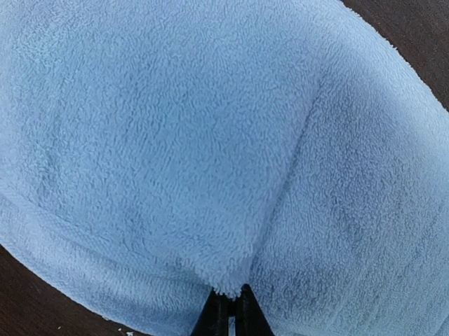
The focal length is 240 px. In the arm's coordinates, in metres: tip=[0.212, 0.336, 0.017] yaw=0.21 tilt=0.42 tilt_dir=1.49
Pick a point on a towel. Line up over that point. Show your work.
Towel: at (198, 146)
Going straight down, the gripper lands at: (231, 293)
Error right in the picture ≈ -0.011 m
Error up in the picture ≈ 0.063 m
Picture right, in the arm's axes = (cos(yaw), sin(yaw)) = (cos(0.21), sin(0.21)) = (0.978, 0.208)
Picture up, in the arm's axes = (-sin(yaw), cos(yaw)) = (-0.208, 0.978)
Move = error right · picture right + error up · picture up = -0.011 · (0.978, 0.208) + 0.063 · (-0.208, 0.978) = (-0.024, 0.059) m
Target = tip + move = (0.212, 0.336) + (-0.024, 0.059) = (0.188, 0.395) m
Length of the move = √((-0.024)² + 0.059²) = 0.064 m
Already lined up (within 0.02 m)? 0.064 ≥ 0.02, so no
